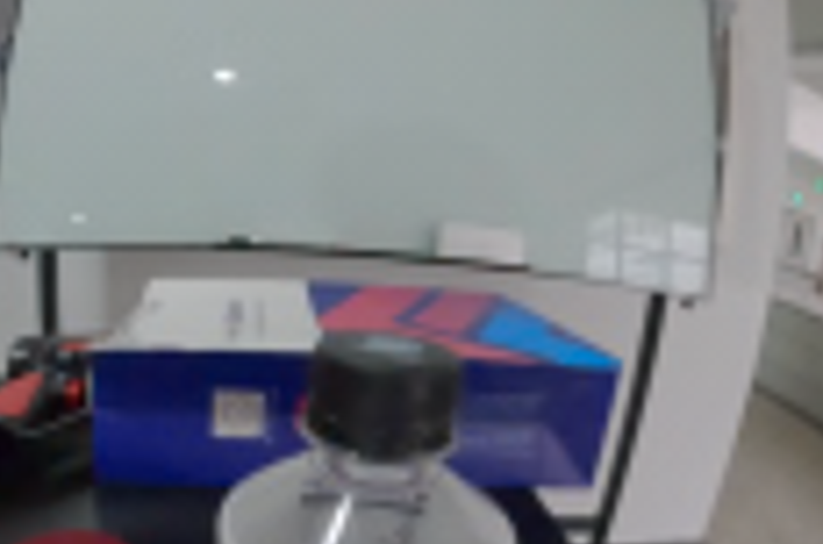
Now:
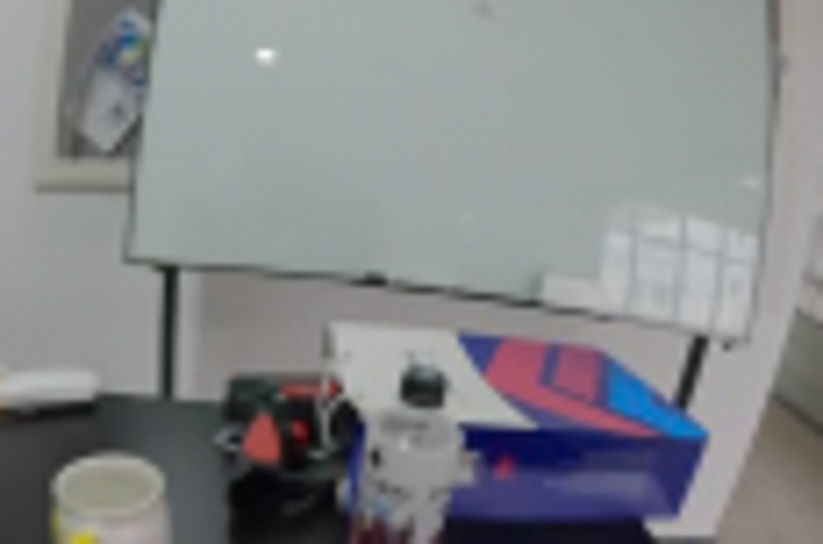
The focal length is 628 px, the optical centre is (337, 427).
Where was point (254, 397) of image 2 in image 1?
[33, 355]
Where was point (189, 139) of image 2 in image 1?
[47, 116]
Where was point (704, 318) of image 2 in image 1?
[655, 274]
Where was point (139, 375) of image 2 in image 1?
hidden
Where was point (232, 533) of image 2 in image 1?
out of view
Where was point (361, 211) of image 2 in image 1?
[226, 171]
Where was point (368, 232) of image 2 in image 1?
[235, 194]
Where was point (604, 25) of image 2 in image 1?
out of view
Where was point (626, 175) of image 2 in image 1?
[537, 110]
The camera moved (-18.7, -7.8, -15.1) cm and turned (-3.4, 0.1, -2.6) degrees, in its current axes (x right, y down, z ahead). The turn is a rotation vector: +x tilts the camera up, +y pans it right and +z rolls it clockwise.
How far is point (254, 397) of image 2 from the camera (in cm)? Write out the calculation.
Match in image 1: (33, 355)
Lens distortion: too large to triangulate
Estimated depth ~ 68.2 cm
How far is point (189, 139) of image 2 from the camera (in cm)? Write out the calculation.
Match in image 1: (47, 116)
Lens distortion: too large to triangulate
Estimated depth ~ 92.6 cm
